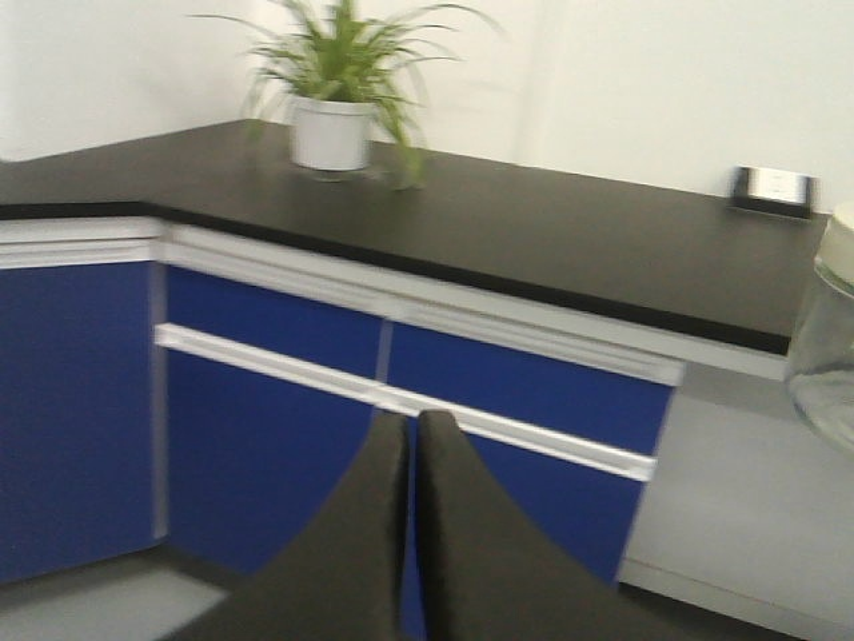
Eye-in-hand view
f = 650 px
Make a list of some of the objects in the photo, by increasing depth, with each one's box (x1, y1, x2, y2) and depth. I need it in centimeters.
1. clear glass jar: [786, 203, 854, 454]; 22.6 cm
2. blue kitchen cabinet: [388, 323, 671, 454]; 85.3 cm
3. blue kitchen cabinet: [468, 435, 643, 582]; 90.8 cm
4. blue kitchen cabinet: [168, 267, 382, 378]; 91.4 cm
5. blue kitchen cabinet: [168, 353, 372, 573]; 103.7 cm
6. blue kitchen cabinet: [0, 263, 155, 581]; 105.2 cm
7. green potted plant: [196, 0, 498, 186]; 110.2 cm

